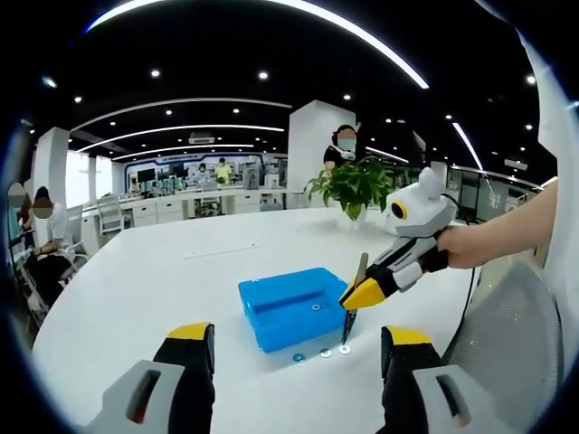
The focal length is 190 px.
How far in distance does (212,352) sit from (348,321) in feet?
0.569

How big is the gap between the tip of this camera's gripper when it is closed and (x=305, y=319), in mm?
126

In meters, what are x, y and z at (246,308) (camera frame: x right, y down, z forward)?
(-0.076, 0.103, 0.243)

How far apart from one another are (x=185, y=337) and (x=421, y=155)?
7.025 feet

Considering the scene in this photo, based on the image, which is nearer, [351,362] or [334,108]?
[351,362]

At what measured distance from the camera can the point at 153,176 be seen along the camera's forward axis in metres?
3.556

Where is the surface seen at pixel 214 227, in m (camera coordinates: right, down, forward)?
(-0.397, -0.031, 0.815)

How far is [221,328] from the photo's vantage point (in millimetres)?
257

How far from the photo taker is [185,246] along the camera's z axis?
0.578 metres

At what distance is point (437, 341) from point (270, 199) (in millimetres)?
3937

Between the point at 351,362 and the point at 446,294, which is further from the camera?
the point at 446,294

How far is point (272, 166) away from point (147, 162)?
3952 millimetres

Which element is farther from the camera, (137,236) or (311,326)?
(137,236)

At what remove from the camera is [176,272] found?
0.407 m

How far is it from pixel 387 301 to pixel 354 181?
1.641ft

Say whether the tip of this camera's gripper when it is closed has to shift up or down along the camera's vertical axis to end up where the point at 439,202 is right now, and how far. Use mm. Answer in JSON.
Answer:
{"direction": "up", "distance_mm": 97}

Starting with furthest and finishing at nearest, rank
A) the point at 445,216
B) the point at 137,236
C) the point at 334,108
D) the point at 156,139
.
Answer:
the point at 156,139, the point at 334,108, the point at 137,236, the point at 445,216

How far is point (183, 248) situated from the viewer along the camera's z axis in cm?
55.9

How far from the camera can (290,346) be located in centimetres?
23.7

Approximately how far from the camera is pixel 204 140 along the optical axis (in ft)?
14.045

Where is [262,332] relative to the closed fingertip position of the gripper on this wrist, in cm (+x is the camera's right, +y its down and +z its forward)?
(-5.0, 5.9, 8.9)

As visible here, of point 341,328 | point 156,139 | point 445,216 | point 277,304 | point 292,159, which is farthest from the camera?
point 156,139

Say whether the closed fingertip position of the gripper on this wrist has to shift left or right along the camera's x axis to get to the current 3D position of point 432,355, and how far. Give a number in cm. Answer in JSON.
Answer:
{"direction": "right", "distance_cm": 5.6}

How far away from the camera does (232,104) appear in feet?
10.266

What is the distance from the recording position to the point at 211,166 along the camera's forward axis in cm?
457.9

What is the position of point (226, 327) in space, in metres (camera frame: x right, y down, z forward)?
(-0.119, 0.149, 0.262)

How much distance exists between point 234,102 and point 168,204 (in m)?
2.531
